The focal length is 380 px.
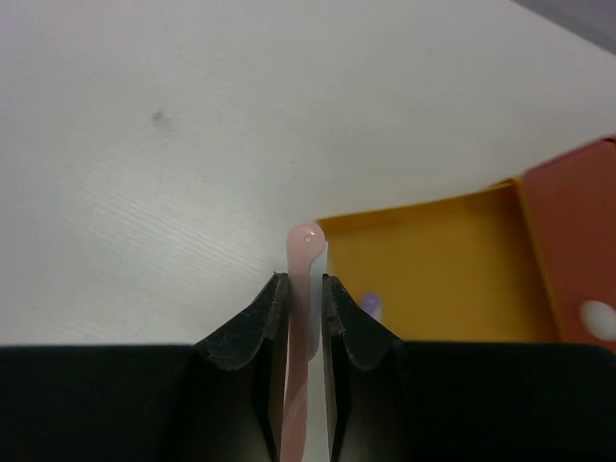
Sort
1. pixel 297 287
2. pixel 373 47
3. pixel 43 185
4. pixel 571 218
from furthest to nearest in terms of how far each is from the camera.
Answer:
pixel 373 47
pixel 43 185
pixel 571 218
pixel 297 287

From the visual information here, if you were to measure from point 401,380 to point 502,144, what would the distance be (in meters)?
0.333

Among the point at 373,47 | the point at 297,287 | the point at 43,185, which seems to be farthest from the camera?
the point at 373,47

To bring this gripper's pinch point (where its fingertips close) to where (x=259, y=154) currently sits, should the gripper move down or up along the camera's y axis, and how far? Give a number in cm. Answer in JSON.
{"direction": "up", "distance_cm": 7.7}

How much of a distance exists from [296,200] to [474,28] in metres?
0.218

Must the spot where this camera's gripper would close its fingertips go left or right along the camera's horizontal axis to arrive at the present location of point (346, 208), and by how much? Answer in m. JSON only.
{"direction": "right", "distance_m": 0.032}

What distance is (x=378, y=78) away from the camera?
0.306 meters

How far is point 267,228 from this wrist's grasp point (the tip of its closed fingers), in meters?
0.136

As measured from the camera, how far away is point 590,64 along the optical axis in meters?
0.337

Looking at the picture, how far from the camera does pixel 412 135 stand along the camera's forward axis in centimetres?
30.5

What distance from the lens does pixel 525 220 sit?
30.8 centimetres

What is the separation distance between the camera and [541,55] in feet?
1.084

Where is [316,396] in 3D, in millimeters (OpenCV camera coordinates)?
(8, 120, 273)

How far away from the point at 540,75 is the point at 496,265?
17.4 cm

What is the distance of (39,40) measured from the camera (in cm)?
27.2

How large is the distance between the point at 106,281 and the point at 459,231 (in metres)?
0.266

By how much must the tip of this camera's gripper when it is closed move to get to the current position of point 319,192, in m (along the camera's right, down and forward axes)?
(0.011, -0.049, 0.140)

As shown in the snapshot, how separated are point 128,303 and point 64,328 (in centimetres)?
4.4

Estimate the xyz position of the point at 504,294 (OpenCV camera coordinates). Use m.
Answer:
(0.160, 0.051, 0.300)

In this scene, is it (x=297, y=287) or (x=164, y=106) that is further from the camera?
(x=164, y=106)

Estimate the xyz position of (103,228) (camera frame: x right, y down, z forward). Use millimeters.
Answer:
(-141, -1, 265)

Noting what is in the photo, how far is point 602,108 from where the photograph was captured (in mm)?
333

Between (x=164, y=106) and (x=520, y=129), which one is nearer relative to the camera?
(x=164, y=106)

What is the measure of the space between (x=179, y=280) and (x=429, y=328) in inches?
7.47

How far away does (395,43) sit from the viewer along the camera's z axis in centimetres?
31.2

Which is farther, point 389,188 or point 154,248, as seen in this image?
point 389,188

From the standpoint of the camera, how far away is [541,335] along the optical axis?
29.9cm
